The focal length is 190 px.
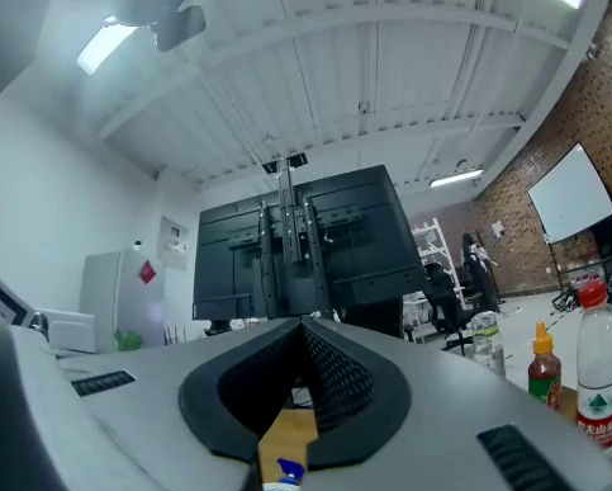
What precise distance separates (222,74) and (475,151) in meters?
4.73

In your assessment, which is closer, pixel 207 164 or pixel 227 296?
pixel 227 296

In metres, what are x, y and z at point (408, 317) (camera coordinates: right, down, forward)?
(1.758, 1.274, 3.038)

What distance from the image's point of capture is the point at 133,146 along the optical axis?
180.3 cm

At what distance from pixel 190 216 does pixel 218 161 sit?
0.93 m

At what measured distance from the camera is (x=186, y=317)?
215.8 cm

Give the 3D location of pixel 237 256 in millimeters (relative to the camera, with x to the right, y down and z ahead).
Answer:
(-392, 70, 1069)

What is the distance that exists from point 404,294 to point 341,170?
2.85 metres

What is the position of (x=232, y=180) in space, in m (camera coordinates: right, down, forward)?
(-1.132, -0.977, 2.714)

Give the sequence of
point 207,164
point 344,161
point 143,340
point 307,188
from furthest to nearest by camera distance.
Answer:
point 344,161 → point 207,164 → point 143,340 → point 307,188

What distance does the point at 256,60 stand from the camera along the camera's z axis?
1280 millimetres

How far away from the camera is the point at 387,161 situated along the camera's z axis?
3107mm

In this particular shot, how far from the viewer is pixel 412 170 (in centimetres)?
347.3

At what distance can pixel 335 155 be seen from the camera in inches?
100.31

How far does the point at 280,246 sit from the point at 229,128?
194.4cm

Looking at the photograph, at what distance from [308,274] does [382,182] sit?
66.4 cm

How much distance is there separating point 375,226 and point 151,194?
2.80 m

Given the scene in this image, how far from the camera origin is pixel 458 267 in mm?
4246

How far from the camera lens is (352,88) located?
170.5 centimetres

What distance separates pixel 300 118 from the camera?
204.7 cm

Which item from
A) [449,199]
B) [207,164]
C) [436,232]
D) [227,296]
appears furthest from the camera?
[449,199]

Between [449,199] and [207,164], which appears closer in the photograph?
[207,164]

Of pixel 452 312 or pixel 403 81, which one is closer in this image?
pixel 403 81
